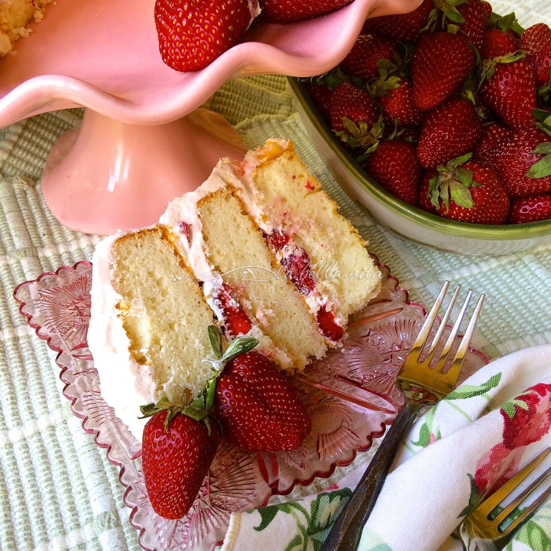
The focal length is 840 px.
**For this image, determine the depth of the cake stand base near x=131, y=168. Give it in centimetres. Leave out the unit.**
39.0

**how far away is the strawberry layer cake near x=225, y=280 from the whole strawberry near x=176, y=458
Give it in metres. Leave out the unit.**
0.082

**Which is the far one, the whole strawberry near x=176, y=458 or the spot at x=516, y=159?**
spot at x=516, y=159

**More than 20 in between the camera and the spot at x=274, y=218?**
no

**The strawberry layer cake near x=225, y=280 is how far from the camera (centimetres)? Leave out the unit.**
34.3

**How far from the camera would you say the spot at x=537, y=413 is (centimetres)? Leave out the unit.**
31.1

